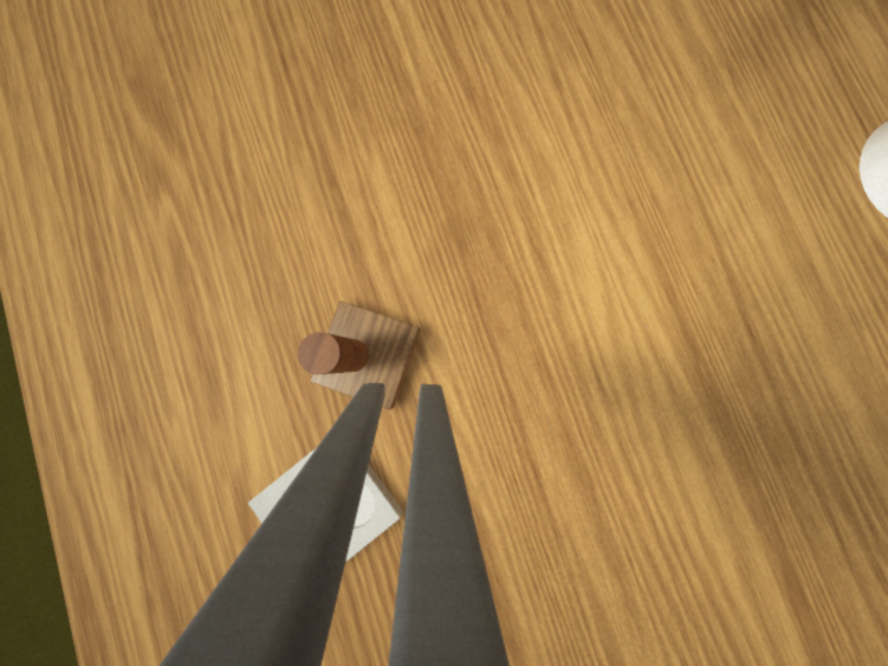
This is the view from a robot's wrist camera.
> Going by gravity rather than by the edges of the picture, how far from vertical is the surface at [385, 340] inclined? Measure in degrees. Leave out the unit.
90
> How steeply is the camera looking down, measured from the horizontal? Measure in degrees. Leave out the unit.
84
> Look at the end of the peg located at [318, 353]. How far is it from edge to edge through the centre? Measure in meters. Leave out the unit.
0.023
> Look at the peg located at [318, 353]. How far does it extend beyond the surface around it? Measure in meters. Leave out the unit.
0.056
